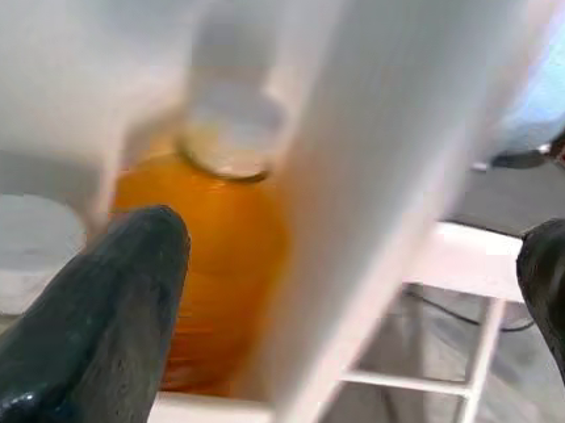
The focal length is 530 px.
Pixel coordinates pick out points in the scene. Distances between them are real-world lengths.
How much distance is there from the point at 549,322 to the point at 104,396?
0.070m

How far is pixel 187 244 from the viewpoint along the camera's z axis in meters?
0.098

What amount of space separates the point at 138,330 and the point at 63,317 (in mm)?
12

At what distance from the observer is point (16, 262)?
15.6cm

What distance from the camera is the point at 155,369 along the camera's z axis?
0.276 feet

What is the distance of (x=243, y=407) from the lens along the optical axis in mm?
184

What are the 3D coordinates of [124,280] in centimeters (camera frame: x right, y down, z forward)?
(-2.1, 0.9, 7.1)

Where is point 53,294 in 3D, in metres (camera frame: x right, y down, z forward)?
(-0.028, 0.010, 0.068)

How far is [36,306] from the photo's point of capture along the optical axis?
0.220 feet

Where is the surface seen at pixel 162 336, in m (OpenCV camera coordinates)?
(-0.019, 0.020, 0.085)

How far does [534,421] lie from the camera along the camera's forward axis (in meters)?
0.789

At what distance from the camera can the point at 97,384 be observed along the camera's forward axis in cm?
6.3

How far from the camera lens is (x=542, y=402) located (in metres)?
0.822

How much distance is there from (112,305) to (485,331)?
0.556 metres

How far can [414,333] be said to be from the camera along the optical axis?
82.7 cm
